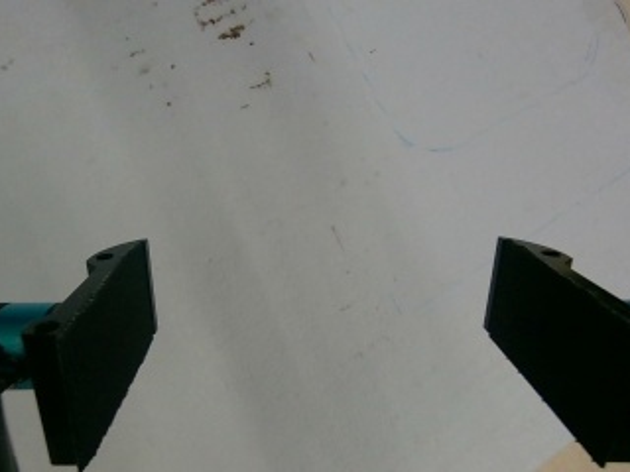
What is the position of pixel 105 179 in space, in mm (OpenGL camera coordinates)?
(-109, 29, -213)

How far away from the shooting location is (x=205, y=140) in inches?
9.05

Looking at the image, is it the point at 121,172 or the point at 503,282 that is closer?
the point at 503,282

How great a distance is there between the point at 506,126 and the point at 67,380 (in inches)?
11.48

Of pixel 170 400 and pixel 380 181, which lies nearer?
pixel 170 400

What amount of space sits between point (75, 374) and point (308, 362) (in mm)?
181

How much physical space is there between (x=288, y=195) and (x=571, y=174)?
193 mm

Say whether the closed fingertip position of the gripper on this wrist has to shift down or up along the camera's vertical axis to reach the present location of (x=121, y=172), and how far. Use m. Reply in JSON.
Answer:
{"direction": "up", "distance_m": 0.040}

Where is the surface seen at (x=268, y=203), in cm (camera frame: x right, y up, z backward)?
(-2.6, 1.8, -23.7)

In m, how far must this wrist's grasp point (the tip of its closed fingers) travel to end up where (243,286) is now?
0.123

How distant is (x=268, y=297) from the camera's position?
23.1 cm

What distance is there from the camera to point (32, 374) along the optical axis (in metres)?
0.059

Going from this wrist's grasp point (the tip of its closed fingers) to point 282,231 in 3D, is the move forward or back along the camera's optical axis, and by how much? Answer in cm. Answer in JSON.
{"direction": "forward", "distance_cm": 12.5}

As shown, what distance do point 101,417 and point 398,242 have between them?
8.15 inches

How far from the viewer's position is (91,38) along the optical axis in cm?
21.7

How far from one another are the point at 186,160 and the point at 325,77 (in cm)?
9.6

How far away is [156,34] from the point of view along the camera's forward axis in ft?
0.745

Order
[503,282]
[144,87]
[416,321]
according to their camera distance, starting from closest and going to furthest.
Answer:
1. [503,282]
2. [144,87]
3. [416,321]

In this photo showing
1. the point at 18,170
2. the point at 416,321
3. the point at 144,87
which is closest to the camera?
the point at 18,170

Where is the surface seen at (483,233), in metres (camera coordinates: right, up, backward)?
(0.103, 0.002, -0.274)

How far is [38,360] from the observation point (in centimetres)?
5.8

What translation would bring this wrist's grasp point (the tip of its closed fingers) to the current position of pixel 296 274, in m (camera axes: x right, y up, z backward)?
(-0.009, -0.015, -0.125)

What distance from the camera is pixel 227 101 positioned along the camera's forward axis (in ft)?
0.772

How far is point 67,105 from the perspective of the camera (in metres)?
0.211

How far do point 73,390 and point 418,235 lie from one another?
0.223m

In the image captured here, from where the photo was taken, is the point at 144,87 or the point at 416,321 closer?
the point at 144,87

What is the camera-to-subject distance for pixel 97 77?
0.709ft
